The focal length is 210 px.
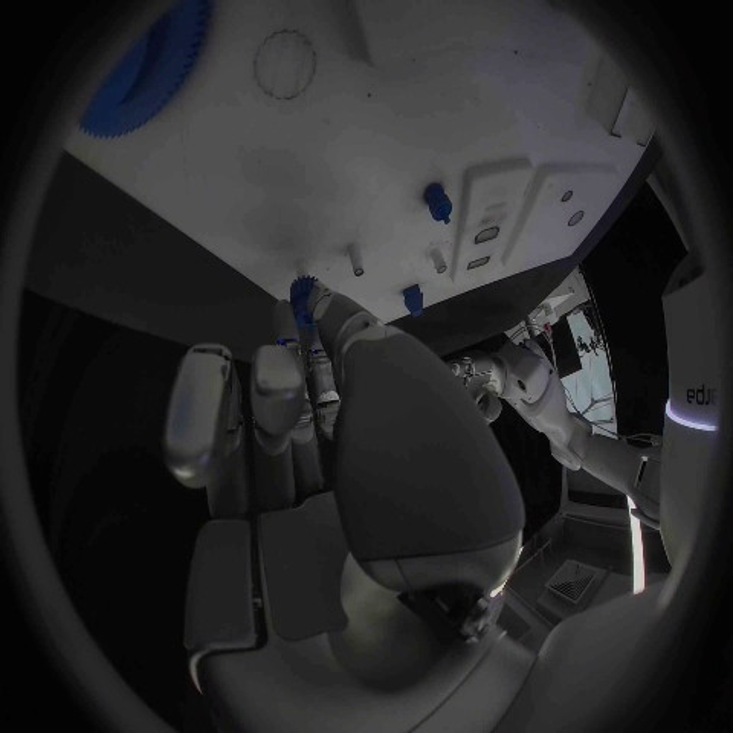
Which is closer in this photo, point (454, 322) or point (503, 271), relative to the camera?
point (503, 271)

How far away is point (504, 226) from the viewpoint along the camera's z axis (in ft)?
0.439

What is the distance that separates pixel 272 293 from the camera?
14.9 cm

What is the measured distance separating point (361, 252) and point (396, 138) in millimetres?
73

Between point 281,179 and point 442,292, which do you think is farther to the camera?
point 442,292

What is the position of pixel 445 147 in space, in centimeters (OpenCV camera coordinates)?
(4.5, -9.5, 8.2)

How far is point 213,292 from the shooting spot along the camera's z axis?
0.125m

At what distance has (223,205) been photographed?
78 mm

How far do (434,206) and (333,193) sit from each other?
0.194ft

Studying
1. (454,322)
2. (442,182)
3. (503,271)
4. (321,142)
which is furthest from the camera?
(454,322)

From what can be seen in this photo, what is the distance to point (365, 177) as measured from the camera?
0.093 m

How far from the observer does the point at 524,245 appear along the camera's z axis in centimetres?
16.1

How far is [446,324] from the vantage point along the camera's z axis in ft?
1.107

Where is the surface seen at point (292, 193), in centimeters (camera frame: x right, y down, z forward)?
(-3.5, -7.1, 8.8)

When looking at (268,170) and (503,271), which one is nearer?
(268,170)

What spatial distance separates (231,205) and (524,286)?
1.278 ft

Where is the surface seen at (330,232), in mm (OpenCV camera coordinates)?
(-19, -67, 120)

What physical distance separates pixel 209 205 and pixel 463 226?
16.4cm

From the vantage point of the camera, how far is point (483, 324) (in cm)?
39.6

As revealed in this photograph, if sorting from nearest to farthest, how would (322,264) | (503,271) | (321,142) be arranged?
(321,142) < (322,264) < (503,271)

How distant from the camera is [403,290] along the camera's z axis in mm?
201

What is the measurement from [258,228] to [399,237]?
9.6cm
